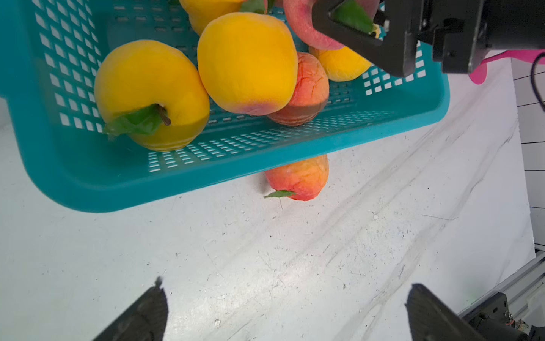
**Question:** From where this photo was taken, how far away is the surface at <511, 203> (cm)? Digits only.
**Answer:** 51.7

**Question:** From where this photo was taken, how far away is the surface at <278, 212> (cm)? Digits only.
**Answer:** 29.5

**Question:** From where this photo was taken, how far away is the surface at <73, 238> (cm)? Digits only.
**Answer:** 21.7

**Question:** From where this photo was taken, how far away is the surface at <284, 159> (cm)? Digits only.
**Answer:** 18.2

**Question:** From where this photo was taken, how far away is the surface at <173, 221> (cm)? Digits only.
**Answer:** 24.9

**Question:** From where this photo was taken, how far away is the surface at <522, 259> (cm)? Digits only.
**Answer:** 53.0

